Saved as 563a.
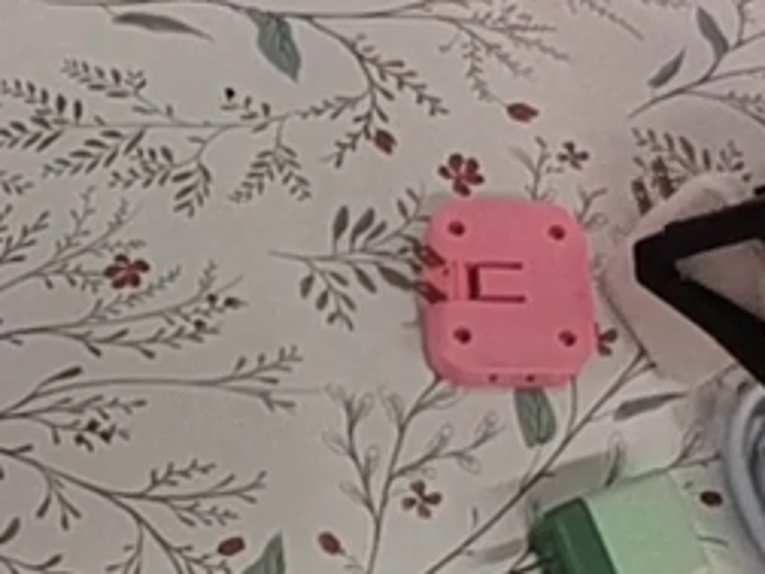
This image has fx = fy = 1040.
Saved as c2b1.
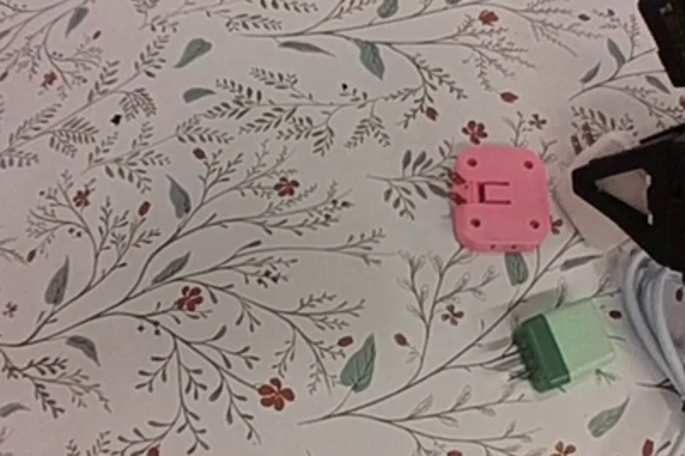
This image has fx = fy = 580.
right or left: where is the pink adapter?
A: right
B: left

A

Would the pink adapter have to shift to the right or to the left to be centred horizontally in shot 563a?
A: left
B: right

A

